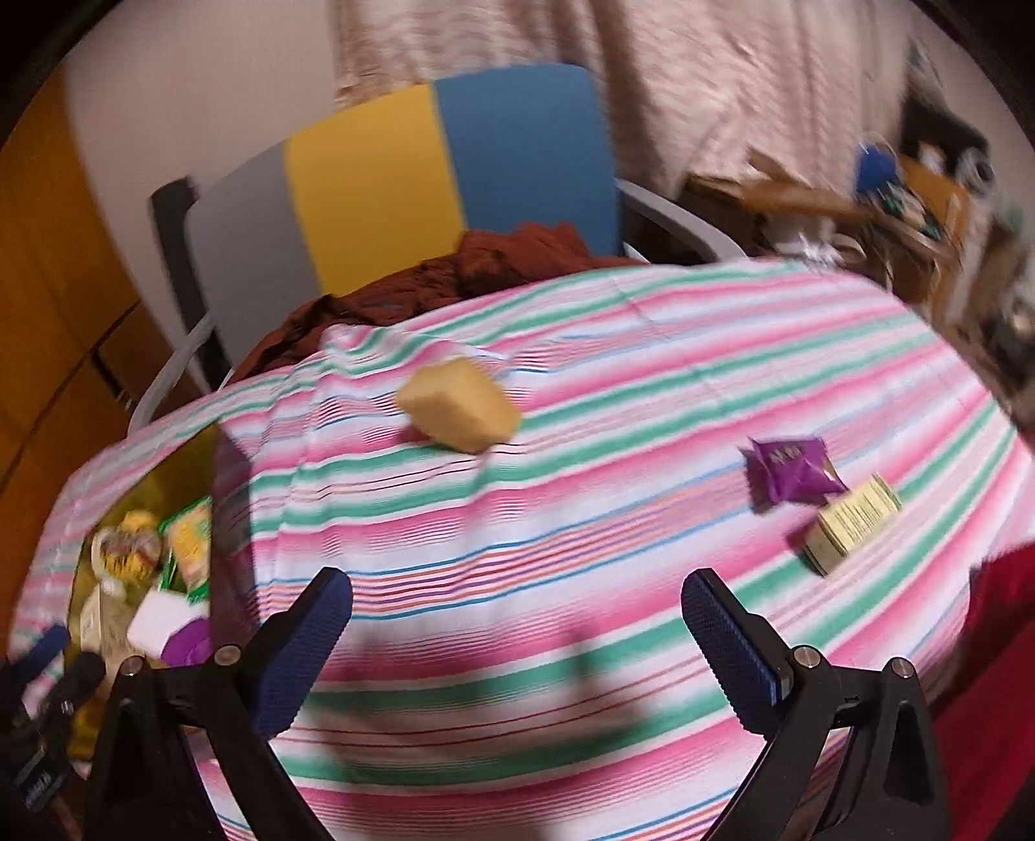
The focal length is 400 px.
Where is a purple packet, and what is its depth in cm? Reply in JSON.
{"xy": [799, 471], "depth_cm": 19.9}
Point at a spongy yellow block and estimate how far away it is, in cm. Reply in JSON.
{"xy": [451, 401], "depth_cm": 24.4}
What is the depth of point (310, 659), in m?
0.076
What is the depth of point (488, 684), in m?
0.178
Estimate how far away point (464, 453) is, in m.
0.289
